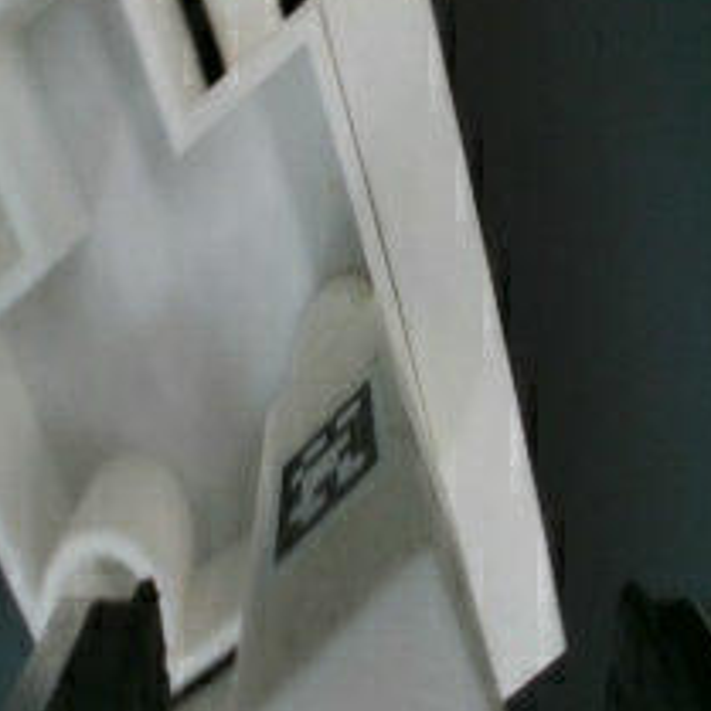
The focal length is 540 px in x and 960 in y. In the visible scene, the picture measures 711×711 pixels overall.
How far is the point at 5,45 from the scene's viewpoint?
0.412 ft

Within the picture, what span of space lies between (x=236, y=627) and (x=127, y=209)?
0.07 m

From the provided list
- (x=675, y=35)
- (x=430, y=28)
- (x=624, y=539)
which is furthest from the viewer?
(x=624, y=539)

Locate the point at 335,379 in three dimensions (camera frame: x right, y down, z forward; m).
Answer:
(-0.004, 0.003, 0.115)

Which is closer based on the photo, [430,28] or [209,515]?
[430,28]

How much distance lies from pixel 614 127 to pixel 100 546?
148 mm

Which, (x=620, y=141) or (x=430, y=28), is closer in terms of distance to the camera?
(x=430, y=28)

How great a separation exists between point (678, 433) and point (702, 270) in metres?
0.03

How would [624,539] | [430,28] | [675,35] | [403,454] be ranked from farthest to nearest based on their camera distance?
[624,539] → [675,35] → [430,28] → [403,454]

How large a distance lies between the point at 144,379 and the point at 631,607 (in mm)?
123

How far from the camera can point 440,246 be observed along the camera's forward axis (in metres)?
0.12

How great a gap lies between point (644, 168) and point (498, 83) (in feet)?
0.15

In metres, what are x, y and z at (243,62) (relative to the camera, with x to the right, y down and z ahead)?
(-0.024, -0.035, 0.114)

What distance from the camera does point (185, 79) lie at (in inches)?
4.93

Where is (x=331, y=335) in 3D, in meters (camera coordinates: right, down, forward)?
(-0.006, -0.003, 0.133)

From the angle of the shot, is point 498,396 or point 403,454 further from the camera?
point 498,396

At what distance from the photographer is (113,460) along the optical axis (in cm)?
15.4

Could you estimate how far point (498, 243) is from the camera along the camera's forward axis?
0.500ft

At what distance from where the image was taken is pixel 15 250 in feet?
0.45

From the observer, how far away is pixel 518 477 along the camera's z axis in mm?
133

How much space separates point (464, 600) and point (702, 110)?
12.8 cm

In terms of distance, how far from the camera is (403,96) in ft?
0.38

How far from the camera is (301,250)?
0.482ft
